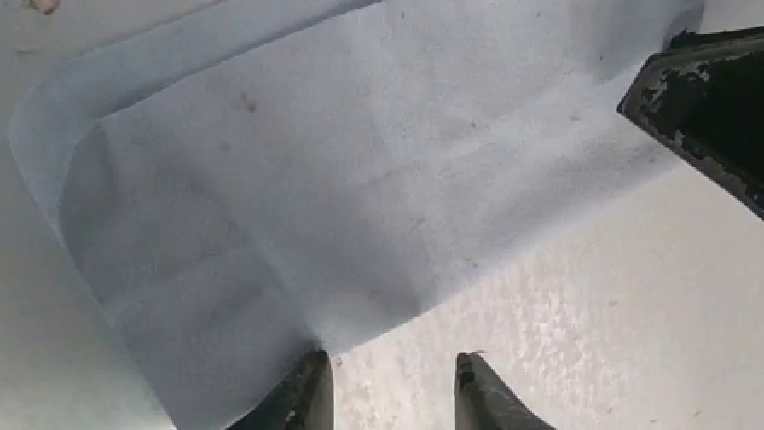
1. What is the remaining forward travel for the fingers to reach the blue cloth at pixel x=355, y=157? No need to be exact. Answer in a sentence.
Depth-wise, along the approach, the blue cloth at pixel x=355, y=157 lies in front of the fingers by 0.02m.
